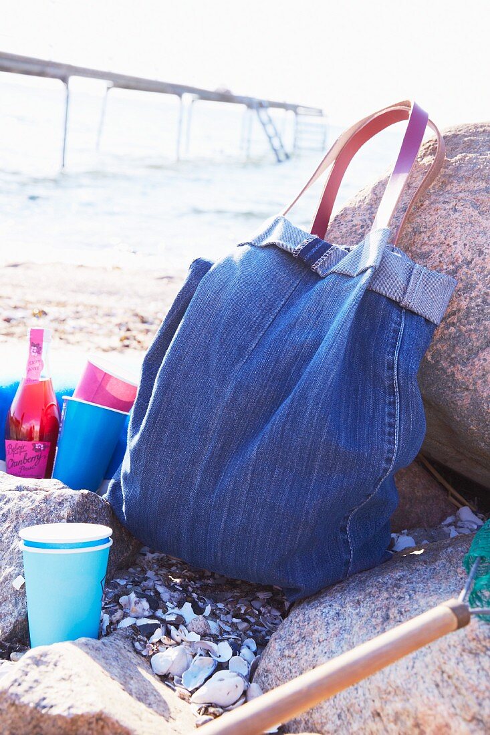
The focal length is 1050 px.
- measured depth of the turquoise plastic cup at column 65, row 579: 38 inches
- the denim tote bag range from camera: 42 inches
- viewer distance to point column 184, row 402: 43 inches
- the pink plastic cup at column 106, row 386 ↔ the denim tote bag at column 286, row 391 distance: 12 inches
